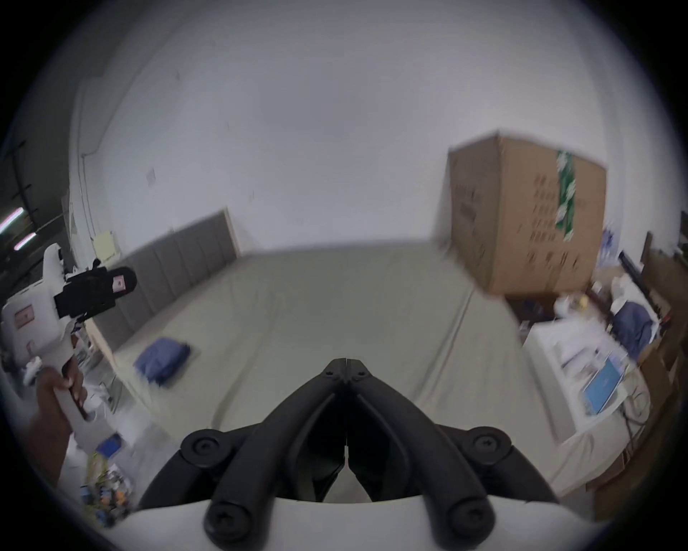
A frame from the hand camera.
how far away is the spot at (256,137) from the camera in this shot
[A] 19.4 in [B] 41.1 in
B
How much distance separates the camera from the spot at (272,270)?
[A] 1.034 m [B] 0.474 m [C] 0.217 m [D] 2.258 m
A
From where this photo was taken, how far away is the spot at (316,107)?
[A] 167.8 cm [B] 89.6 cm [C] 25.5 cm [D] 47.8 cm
B
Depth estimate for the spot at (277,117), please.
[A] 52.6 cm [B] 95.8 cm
B
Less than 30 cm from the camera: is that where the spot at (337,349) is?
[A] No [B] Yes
A
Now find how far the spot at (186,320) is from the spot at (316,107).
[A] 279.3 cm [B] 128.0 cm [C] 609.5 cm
B
